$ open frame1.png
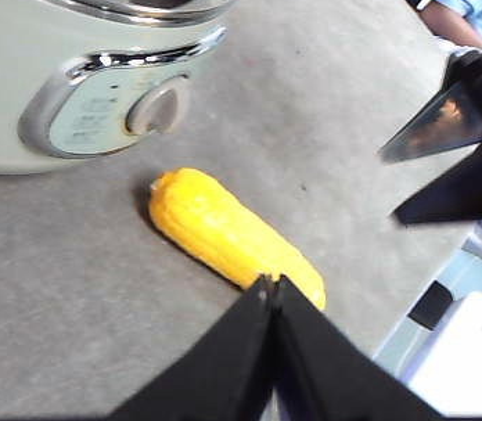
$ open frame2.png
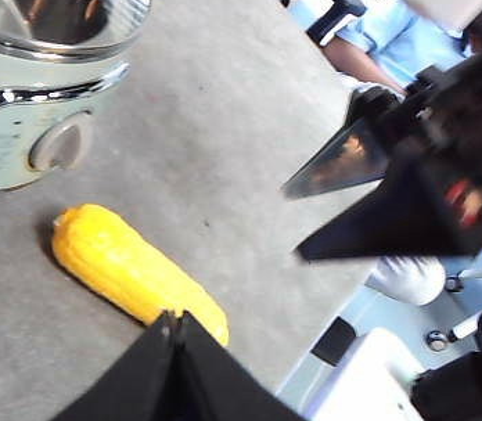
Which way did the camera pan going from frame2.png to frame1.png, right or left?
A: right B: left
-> B
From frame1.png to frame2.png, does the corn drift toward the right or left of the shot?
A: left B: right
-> A
